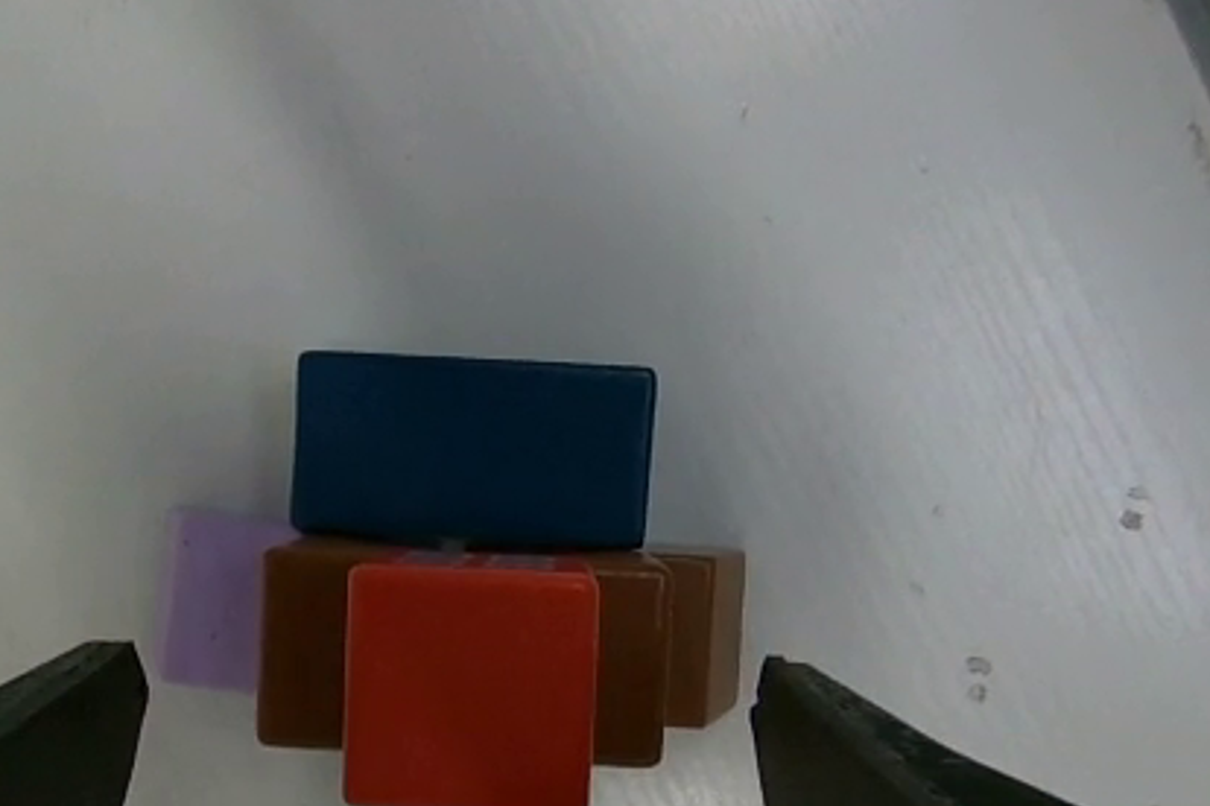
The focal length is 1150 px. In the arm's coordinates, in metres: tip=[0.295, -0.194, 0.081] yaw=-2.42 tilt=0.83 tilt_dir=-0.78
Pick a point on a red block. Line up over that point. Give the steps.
Red block: pixel (469, 690)
Spot straight below the gripper: (441, 685)
Gap right in the image ~ 0.004 m
Gap up in the image ~ 0.002 m
Image right, in the arm's axes = (cos(yaw), sin(yaw)) = (cos(-2.42), sin(-2.42)) = (-0.751, -0.661)
Image up, in the arm's axes = (-sin(yaw), cos(yaw)) = (0.661, -0.751)
Move = gap right * image right + gap up * image up = 0.004 * (-0.751, -0.661) + 0.002 * (0.661, -0.751) = (-0.002, -0.004) m
Target = tip + move = (0.295, -0.194) + (-0.002, -0.004) = (0.293, -0.198) m
Distance to move = sqrt((-0.002)**2 + (-0.004)**2) = 0.004 m
Lined up already (within 0.02 m)? 0.004 < 0.02, so yes
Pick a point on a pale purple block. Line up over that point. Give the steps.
Pale purple block: pixel (217, 597)
Spot straight below the gripper: (441, 685)
Gap right in the image ~ -0.044 m
Gap up in the image ~ 0.007 m
Image right, in the arm's axes = (cos(yaw), sin(yaw)) = (cos(-2.42), sin(-2.42)) = (-0.751, -0.661)
Image up, in the arm's axes = (-sin(yaw), cos(yaw)) = (0.661, -0.751)
Move = gap right * image right + gap up * image up = -0.044 * (-0.751, -0.661) + 0.007 * (0.661, -0.751) = (0.038, 0.024) m
Target = tip + move = (0.295, -0.194) + (0.038, 0.024) = (0.333, -0.170) m
Distance to move = sqrt(0.038**2 + 0.024**2) = 0.045 m
Lined up already (within 0.02 m)? 0.045 >= 0.02, so no
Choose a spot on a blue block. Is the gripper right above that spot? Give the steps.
Blue block: pixel (474, 448)
Spot straight below the gripper: (441, 685)
Gap right in the image ~ 0.001 m
Gap up in the image ~ 0.033 m
Image right, in the arm's axes = (cos(yaw), sin(yaw)) = (cos(-2.42), sin(-2.42)) = (-0.751, -0.661)
Image up, in the arm's axes = (-sin(yaw), cos(yaw)) = (0.661, -0.751)
Move = gap right * image right + gap up * image up = 0.001 * (-0.751, -0.661) + 0.033 * (0.661, -0.751) = (0.021, -0.025) m
Target = tip + move = (0.295, -0.194) + (0.021, -0.025) = (0.316, -0.219) m
Distance to move = sqrt(0.021**2 + (-0.025)**2) = 0.033 m
Lined up (within 0.02 m)? 0.033 >= 0.02, so no
